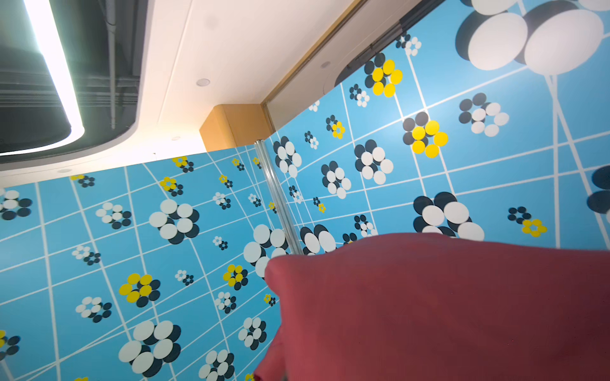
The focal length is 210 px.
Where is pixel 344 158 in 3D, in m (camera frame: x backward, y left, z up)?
(-0.727, -0.087, 0.086)

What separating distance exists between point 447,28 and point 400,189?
1.233 feet

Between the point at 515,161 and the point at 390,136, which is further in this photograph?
the point at 390,136

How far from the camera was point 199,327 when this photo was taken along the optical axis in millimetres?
720

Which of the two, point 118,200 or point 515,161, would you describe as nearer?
point 515,161

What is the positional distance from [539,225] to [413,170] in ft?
0.895

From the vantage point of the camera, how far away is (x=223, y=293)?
0.788m

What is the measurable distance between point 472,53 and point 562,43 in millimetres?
136

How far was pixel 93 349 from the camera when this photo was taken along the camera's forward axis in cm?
56.1

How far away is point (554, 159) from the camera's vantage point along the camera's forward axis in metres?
0.409

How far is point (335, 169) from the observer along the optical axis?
0.761m

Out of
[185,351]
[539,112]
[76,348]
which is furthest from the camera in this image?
[185,351]

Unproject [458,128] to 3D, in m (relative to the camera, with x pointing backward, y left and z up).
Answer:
(-0.499, -0.325, 0.125)

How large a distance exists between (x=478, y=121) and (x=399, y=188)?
238 millimetres

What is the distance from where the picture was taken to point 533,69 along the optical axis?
404 millimetres

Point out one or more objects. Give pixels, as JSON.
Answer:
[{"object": "maroon sheet", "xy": [445, 313]}]

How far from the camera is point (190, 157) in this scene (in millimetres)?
823

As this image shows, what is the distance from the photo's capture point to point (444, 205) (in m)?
0.557
